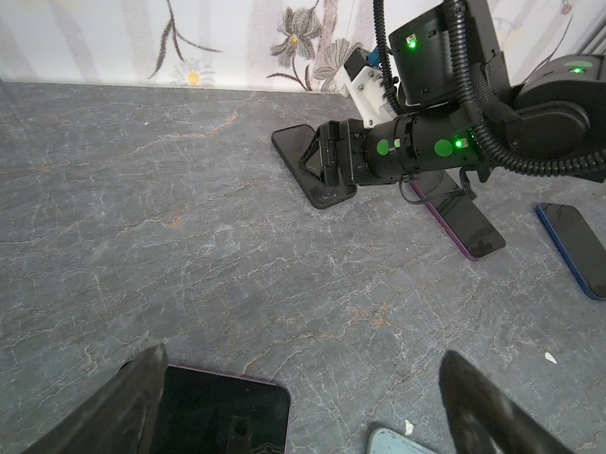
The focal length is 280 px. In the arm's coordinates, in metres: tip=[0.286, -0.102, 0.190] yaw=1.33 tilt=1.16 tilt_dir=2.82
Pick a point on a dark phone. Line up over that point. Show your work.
Dark phone: at (223, 409)
Where the gripper would land: (263, 412)
Gap right in the picture ≈ -0.033 m
Gap up in the picture ≈ 0.001 m
Picture right, in the arm's axes = (cos(yaw), sin(yaw)) = (cos(1.33), sin(1.33)) = (0.238, 0.971)
Picture up, in the arm's axes = (-sin(yaw), cos(yaw)) = (-0.971, 0.238)
Move = gap right × picture right + gap up × picture up = -0.033 × (0.238, 0.971) + 0.001 × (-0.971, 0.238) = (-0.009, -0.032) m
New position = tip + move = (0.286, -0.102) + (-0.009, -0.032) = (0.277, -0.134) m
Length of the move = √((-0.009)² + (-0.032)²) = 0.033 m
Lined up before the move (within 0.02 m)? 0.033 ≥ 0.02, so no
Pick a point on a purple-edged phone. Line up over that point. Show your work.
Purple-edged phone: at (465, 225)
Where the gripper would land: (263, 412)
Gap right in the picture ≈ 0.270 m
Gap up in the picture ≈ 0.202 m
Picture right, in the arm's axes = (cos(yaw), sin(yaw)) = (cos(1.33), sin(1.33)) = (0.238, 0.971)
Picture up, in the arm's axes = (-sin(yaw), cos(yaw)) = (-0.971, 0.238)
Move = gap right × picture right + gap up × picture up = 0.270 × (0.238, 0.971) + 0.202 × (-0.971, 0.238) = (-0.132, 0.310) m
New position = tip + move = (0.286, -0.102) + (-0.132, 0.310) = (0.154, 0.208) m
Length of the move = √((-0.132)² + 0.310²) = 0.337 m
Lined up before the move (within 0.02 m)? 0.337 ≥ 0.02, so no
